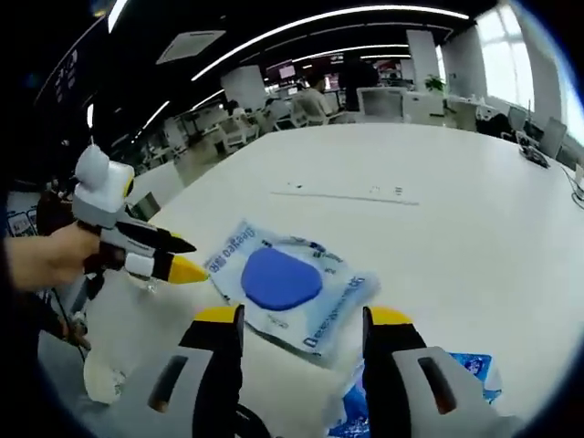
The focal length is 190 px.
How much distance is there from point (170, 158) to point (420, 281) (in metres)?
5.870

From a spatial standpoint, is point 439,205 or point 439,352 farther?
point 439,205

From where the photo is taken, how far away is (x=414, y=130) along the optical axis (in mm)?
568

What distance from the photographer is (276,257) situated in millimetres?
246

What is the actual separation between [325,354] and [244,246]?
0.636 feet

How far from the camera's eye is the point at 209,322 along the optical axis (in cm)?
8.0

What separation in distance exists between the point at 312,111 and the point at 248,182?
2.123 m

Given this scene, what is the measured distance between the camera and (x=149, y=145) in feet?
12.234

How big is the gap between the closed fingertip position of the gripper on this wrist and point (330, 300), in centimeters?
6.4

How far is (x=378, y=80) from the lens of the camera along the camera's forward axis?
1693 millimetres

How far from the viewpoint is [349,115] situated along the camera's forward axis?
6.526 feet

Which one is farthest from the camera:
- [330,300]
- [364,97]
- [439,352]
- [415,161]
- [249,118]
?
[249,118]

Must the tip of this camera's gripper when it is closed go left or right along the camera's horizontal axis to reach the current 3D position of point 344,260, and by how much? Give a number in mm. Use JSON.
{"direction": "right", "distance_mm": 43}

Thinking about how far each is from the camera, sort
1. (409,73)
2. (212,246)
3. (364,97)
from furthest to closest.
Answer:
(409,73)
(364,97)
(212,246)

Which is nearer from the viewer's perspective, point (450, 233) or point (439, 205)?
point (450, 233)

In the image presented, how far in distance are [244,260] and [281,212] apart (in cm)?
12.1

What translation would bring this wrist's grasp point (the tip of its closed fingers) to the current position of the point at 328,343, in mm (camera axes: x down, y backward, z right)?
(43, -6, 12)

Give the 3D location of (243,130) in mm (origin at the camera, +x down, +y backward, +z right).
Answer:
(-1491, -2760, -921)

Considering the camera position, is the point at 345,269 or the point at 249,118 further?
the point at 249,118

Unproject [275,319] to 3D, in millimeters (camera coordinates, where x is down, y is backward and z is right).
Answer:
(99, -177, -26)

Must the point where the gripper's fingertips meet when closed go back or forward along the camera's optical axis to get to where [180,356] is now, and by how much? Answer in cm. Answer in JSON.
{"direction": "back", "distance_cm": 7.7}

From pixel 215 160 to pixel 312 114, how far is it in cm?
284.6

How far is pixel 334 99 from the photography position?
276.0 cm

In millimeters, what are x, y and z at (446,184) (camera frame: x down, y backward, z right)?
(-73, -290, 283)

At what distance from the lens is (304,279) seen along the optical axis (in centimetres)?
20.9

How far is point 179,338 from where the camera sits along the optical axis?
182 mm

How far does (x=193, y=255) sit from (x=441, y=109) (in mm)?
5529
